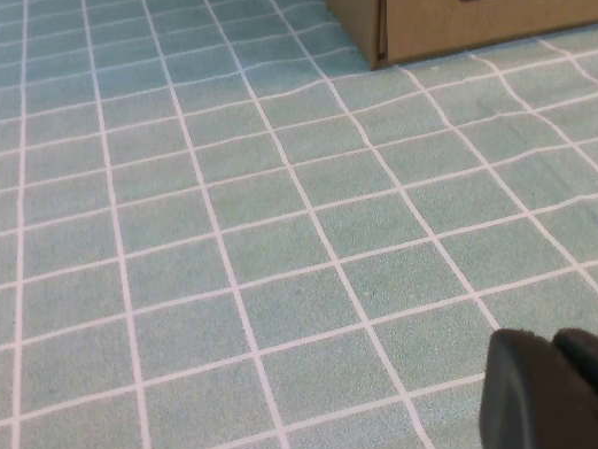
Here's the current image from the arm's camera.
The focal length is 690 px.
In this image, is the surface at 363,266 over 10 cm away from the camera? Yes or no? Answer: yes
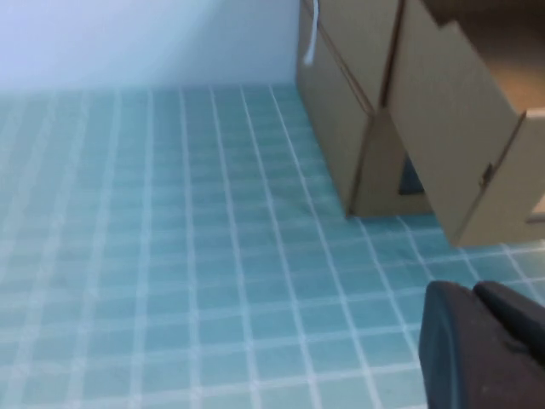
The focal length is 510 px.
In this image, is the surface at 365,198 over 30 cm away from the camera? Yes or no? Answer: yes
